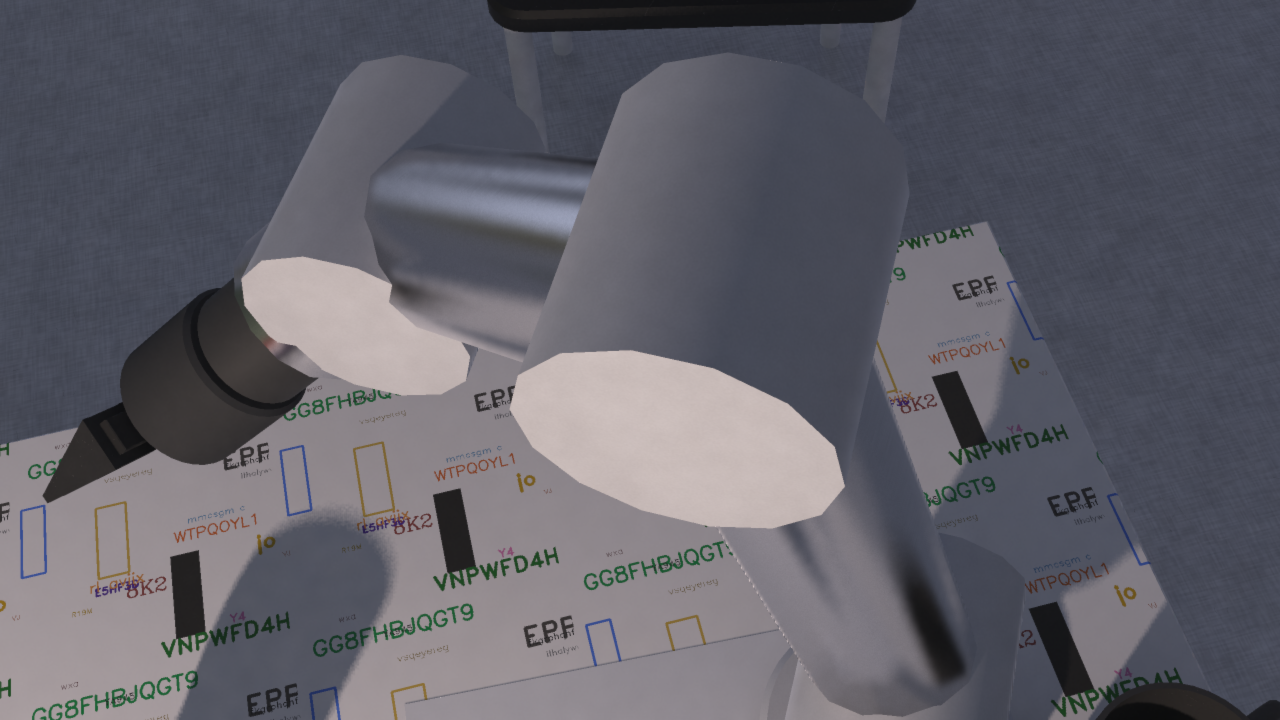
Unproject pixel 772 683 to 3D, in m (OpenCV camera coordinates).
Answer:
(0.071, 0.175, 0.750)

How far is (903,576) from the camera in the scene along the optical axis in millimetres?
523

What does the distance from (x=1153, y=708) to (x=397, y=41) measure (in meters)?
1.579

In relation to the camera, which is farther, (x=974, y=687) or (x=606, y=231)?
(x=974, y=687)

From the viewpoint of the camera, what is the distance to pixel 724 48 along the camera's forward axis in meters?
1.979

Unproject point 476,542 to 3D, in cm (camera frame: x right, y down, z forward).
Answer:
(-9.8, 11.0, 83.8)

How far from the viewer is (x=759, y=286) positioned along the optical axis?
0.378m

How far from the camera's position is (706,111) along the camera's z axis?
40.8 centimetres

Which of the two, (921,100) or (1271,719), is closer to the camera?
(1271,719)

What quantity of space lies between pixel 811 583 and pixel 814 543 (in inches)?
1.23

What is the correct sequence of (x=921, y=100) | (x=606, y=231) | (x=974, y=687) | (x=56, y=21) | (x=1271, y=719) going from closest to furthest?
(x=606, y=231)
(x=974, y=687)
(x=1271, y=719)
(x=921, y=100)
(x=56, y=21)

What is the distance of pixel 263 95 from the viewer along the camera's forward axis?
1966 millimetres

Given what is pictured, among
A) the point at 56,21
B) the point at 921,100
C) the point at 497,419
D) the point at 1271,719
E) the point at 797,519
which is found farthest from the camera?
the point at 56,21

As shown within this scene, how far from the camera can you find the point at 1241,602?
1522 millimetres

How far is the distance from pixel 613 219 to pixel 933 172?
4.978ft

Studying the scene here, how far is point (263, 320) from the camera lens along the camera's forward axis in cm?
59.5

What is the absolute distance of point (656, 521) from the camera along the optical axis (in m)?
0.840

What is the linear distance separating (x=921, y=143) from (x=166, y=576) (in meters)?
1.304

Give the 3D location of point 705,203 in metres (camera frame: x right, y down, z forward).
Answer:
(0.018, -0.044, 0.390)

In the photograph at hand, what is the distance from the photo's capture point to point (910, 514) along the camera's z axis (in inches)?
20.06

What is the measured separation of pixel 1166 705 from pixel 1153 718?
22mm

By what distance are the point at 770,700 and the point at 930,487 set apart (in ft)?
0.592

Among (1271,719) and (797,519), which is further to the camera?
(1271,719)
